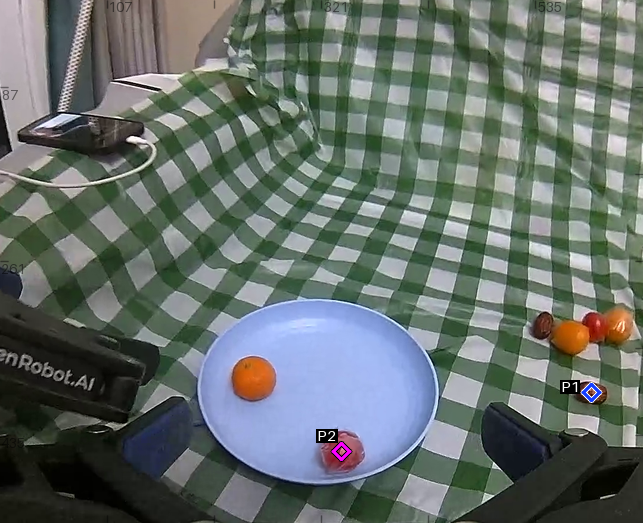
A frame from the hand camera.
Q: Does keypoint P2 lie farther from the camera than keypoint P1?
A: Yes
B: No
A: B
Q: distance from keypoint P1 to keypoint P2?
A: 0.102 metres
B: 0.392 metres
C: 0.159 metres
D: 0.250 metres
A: D
